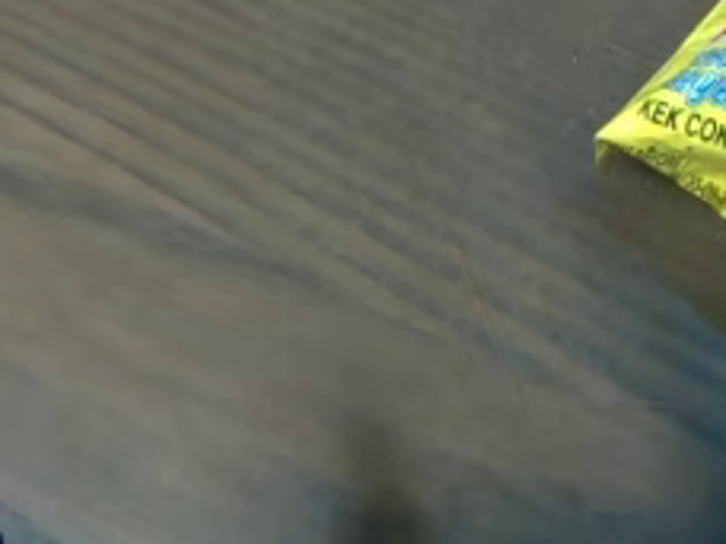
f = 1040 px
Prompt: Tell me how far into the scene the point at (616, 62) sits, measured from the camera.
Response: The depth is 22.6 cm.

Prompt: In this picture, how far from the camera is the point at (106, 402)?
Response: That's 20.2 cm.

Prompt: Tell me by how much the point at (189, 103) is farther from the camera than the point at (686, 373).
Response: By about 3.4 cm.

Prompt: depth of the point at (128, 536)
Response: Its depth is about 19.1 cm.

Prompt: What's the camera's distance to the point at (568, 491)?
Response: That's 18.8 cm.

Prompt: Distance from the point at (708, 431) to the point at (106, 402)?
Response: Just about 11.2 cm.

Prompt: I want to know how far the point at (708, 431) is from the camera.
Response: 19.0 cm, roughly.

Prompt: Please determine how far apart the point at (189, 103) and the point at (128, 536) are.
Response: ~9.1 cm

